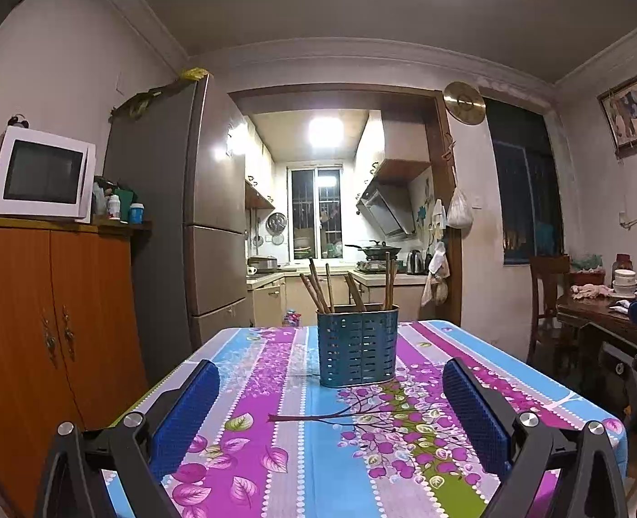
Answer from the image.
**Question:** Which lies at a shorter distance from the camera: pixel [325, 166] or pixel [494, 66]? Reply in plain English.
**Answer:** Pixel [494, 66] is closest.

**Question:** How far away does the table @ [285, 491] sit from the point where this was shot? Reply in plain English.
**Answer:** Somewhere near 0.21 m.

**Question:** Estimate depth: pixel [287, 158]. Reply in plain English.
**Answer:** That's 3.66 m.

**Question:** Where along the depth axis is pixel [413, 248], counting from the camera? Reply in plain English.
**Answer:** About 2.47 m.

